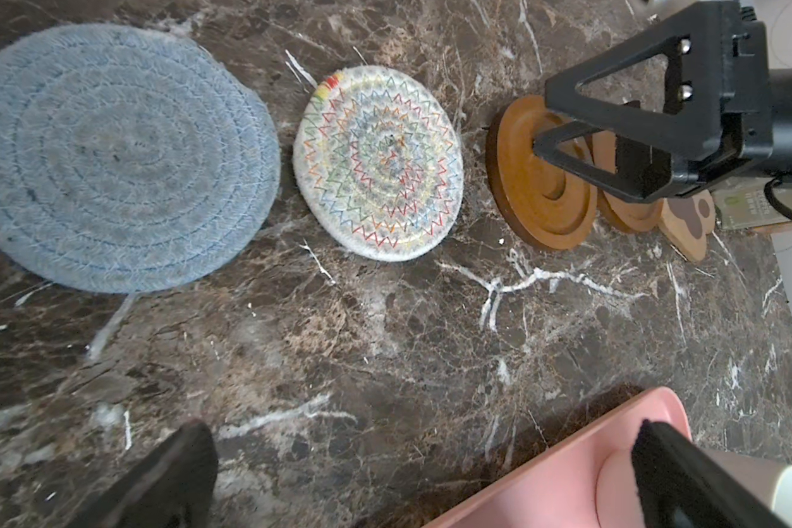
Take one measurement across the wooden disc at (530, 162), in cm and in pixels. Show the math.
Physical span ≈ 10.4 cm
Edges: (504, 109), (571, 247)
Apparent span = sqrt((571 - 504)^2 + (247 - 109)^2) = 153 px
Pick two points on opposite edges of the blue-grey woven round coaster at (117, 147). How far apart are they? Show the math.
Physical span ≈ 10.1 cm
Edges: (114, 25), (114, 292)
Apparent span = 292 - 25 = 267 px
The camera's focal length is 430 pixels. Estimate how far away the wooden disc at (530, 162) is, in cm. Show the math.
Distance from the camera = focal length * physical span / apparent span = 430 * 10.4 / 153 = 29.2 cm
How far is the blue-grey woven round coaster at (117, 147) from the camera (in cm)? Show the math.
Distance from the camera = focal length * physical span / apparent span = 430 * 10.1 / 267 = 16.3 cm
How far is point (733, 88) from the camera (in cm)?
19.6
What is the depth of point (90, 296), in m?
0.159
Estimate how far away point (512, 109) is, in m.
0.299
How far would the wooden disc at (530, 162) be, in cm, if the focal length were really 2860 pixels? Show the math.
Distance from the camera = focal length * physical span / apparent span = 2860 * 10.4 / 153 = 194.4 cm
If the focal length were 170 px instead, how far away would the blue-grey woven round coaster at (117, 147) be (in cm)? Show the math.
Distance from the camera = focal length * physical span / apparent span = 170 * 10.1 / 267 = 6.4 cm
